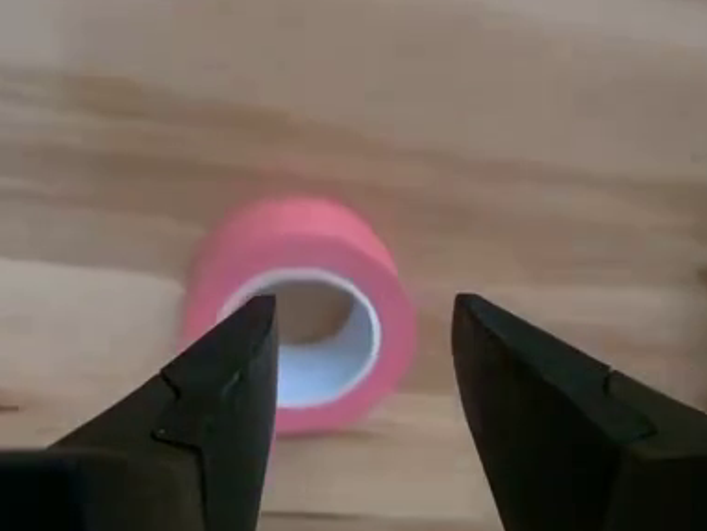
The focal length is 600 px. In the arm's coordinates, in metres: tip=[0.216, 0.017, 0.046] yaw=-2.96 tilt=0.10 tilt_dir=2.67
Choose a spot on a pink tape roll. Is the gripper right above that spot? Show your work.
Pink tape roll: pixel (291, 239)
Going straight down, the gripper lands at: (335, 185)
Gap right in the image ≈ -0.014 m
Gap up in the image ≈ -0.008 m
Image right, in the arm's axes = (cos(yaw), sin(yaw)) = (cos(-2.96), sin(-2.96)) = (-0.984, -0.181)
Image up, in the arm's axes = (-sin(yaw), cos(yaw)) = (0.181, -0.984)
Move = gap right × image right + gap up × image up = -0.014 × (-0.984, -0.181) + (-0.008) × (0.181, -0.984) = (0.012, 0.010) m
Target = tip + move = (0.216, 0.017) + (0.012, 0.010) = (0.228, 0.027) m
Length of the move = √(0.012² + 0.010²) = 0.016 m
Lined up (within 0.02 m)? 0.016 < 0.02, so yes
